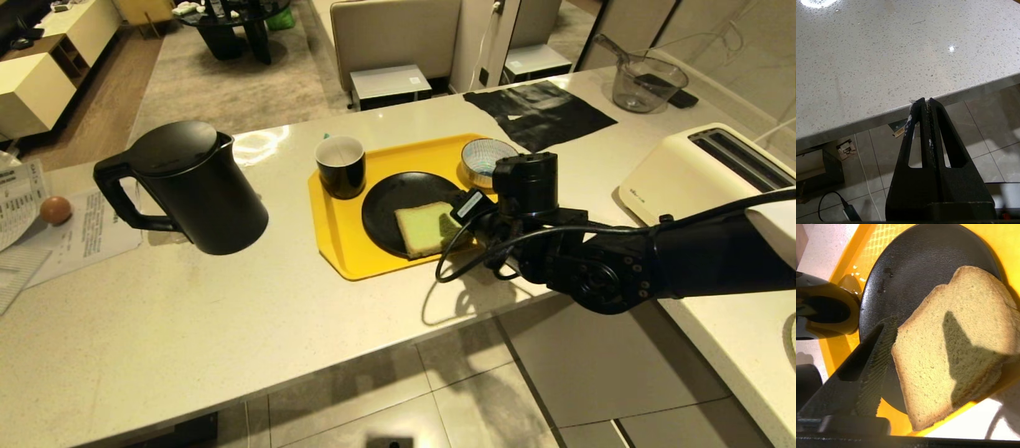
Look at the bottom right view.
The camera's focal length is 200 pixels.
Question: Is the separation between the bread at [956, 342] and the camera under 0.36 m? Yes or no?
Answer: yes

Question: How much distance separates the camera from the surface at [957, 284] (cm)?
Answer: approximately 16.1 cm

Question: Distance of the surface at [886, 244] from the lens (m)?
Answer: approximately 0.275 m

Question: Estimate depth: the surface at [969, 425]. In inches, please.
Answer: approximately 7.0 in

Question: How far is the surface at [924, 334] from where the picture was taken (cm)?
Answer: approximately 18.2 cm

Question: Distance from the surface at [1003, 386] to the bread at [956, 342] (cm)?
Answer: approximately 5.1 cm

